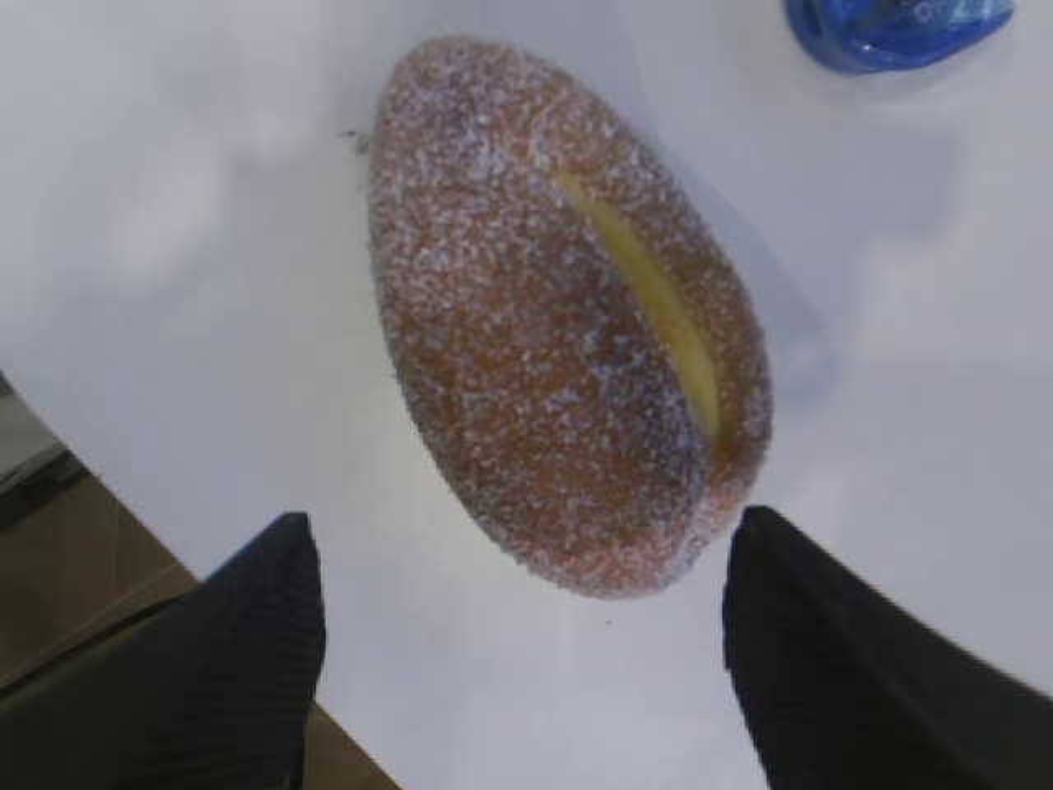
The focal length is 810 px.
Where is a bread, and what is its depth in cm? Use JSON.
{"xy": [568, 315], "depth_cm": 12.4}
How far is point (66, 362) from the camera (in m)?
0.18
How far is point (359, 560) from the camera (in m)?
0.20
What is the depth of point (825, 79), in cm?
17.3
